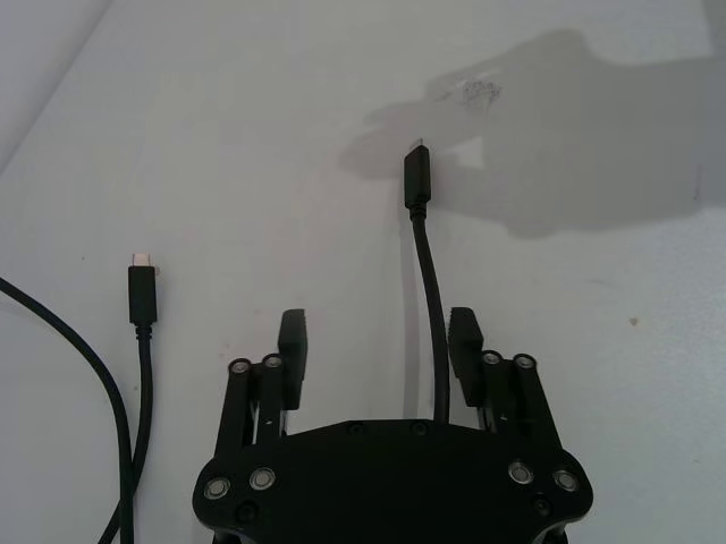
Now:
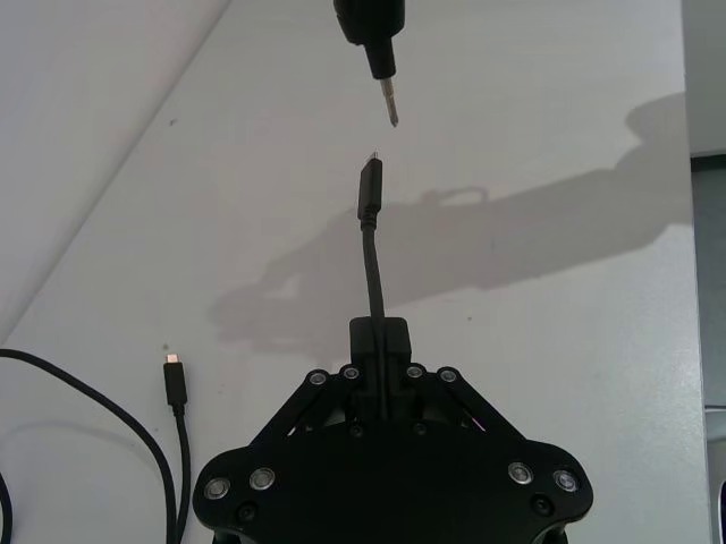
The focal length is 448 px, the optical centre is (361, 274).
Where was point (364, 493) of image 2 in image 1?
on the gripper
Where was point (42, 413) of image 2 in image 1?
out of view
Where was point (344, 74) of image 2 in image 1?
out of view
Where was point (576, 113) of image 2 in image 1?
out of view
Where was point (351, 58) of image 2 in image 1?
out of view
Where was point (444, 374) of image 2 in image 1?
on the gripper
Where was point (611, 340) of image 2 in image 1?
out of view
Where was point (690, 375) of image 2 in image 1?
out of view
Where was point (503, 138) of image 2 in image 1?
out of view
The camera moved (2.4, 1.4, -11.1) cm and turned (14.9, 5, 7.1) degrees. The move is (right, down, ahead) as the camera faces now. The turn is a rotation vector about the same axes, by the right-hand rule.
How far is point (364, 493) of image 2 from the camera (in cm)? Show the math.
Same point in image 1: it moves with the camera, so can't triangulate
Depth ≈ 9.8 cm
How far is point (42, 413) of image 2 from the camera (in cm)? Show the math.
Same point in image 1: out of view, so can't triangulate
Depth ≈ 28.2 cm
